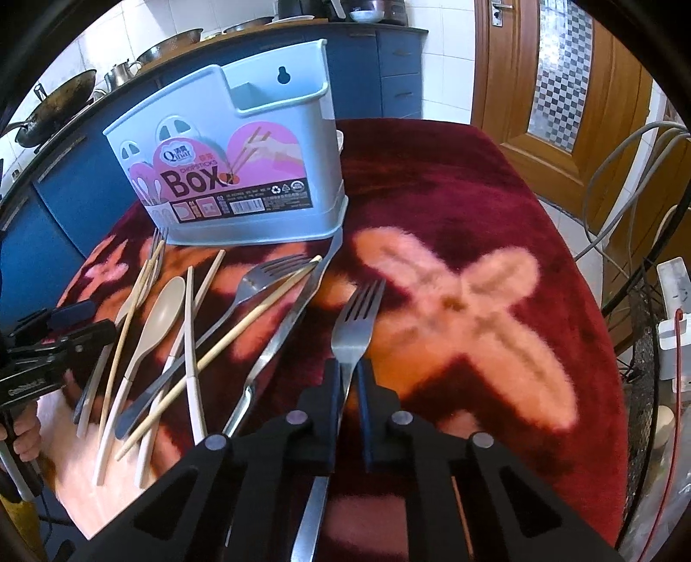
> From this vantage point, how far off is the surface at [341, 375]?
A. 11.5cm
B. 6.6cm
A. 11.5cm
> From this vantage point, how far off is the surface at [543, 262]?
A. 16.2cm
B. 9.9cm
A. 16.2cm
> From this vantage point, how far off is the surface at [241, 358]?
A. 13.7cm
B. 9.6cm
A. 13.7cm
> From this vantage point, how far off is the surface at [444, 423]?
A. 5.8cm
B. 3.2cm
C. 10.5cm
C. 10.5cm
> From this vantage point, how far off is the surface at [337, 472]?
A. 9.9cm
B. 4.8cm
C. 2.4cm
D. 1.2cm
A. 9.9cm
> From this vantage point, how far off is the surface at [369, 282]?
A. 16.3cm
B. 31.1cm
A. 16.3cm
